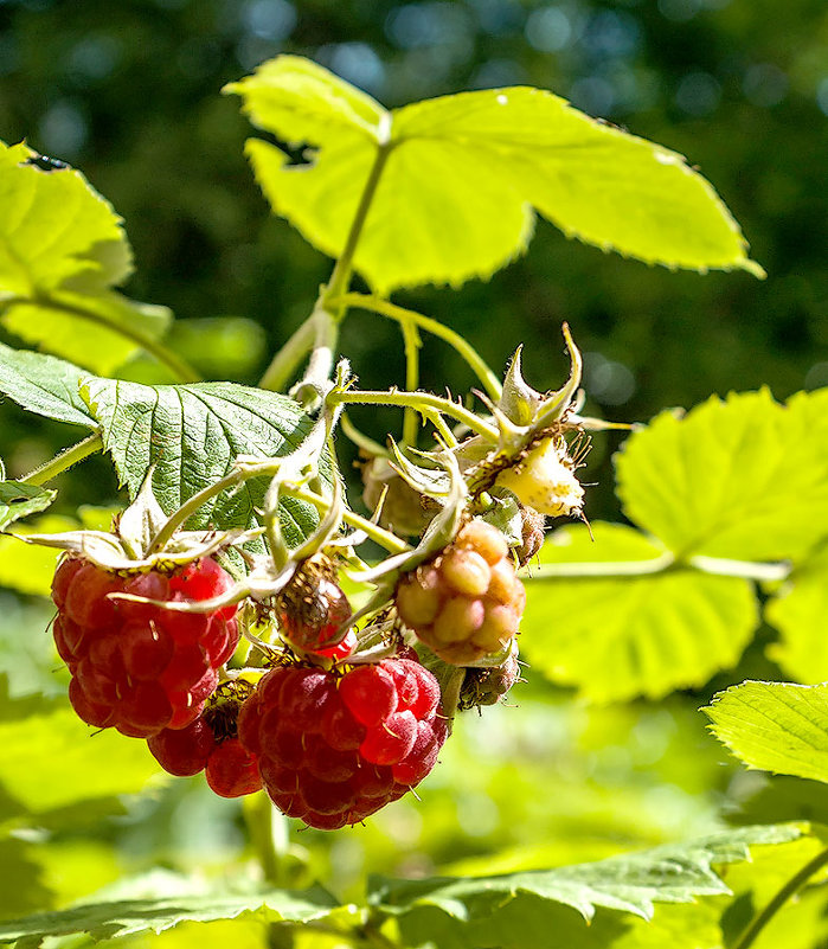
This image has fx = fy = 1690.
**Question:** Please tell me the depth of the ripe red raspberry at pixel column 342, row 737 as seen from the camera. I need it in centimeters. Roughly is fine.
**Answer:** 12 cm

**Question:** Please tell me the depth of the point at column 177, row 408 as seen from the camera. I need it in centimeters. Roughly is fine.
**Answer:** 14 cm

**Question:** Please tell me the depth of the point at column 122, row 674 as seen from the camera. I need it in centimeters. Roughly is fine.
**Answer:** 12 cm

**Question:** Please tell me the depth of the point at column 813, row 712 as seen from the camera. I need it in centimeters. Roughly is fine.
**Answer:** 14 cm

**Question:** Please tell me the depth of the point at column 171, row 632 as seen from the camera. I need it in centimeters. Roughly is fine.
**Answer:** 12 cm

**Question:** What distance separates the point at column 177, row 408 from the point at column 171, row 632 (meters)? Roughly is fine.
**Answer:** 0.02 m

